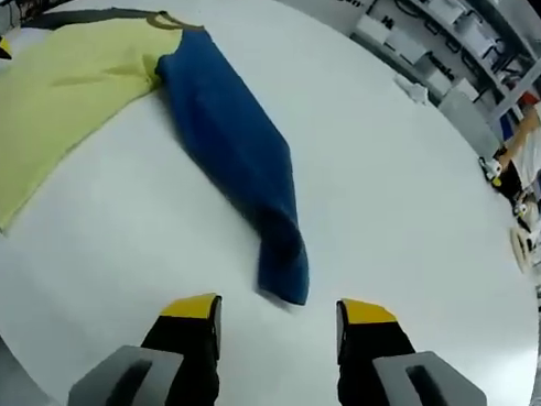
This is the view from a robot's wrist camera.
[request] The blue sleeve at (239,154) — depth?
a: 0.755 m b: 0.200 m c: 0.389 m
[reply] b: 0.200 m
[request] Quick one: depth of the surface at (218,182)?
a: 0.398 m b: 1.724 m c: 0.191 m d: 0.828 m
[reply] c: 0.191 m
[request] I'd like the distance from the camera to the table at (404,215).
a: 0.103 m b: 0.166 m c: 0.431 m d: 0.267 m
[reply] d: 0.267 m
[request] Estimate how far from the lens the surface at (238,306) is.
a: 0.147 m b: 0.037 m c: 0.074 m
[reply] a: 0.147 m
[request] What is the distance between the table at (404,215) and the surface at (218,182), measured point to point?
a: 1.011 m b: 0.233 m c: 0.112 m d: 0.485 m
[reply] b: 0.233 m
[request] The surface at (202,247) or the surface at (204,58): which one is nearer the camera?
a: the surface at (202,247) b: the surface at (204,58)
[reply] a: the surface at (202,247)
